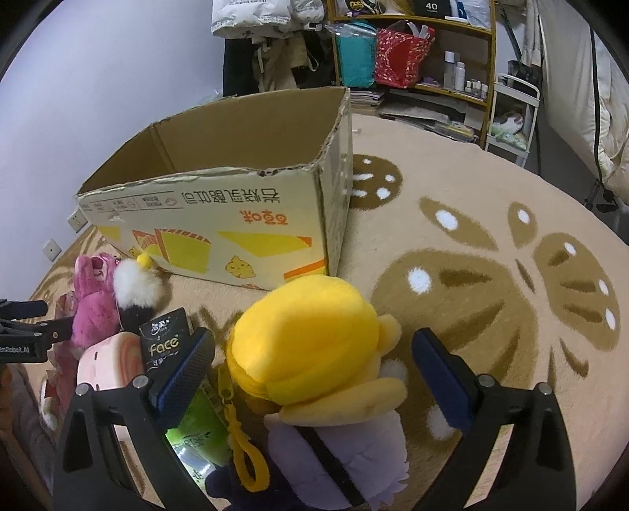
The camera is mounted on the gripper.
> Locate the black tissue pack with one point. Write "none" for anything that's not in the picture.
(165, 342)
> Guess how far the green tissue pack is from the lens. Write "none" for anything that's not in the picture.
0.095 m.
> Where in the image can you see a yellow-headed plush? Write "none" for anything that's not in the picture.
(311, 346)
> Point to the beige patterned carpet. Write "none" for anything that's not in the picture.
(472, 220)
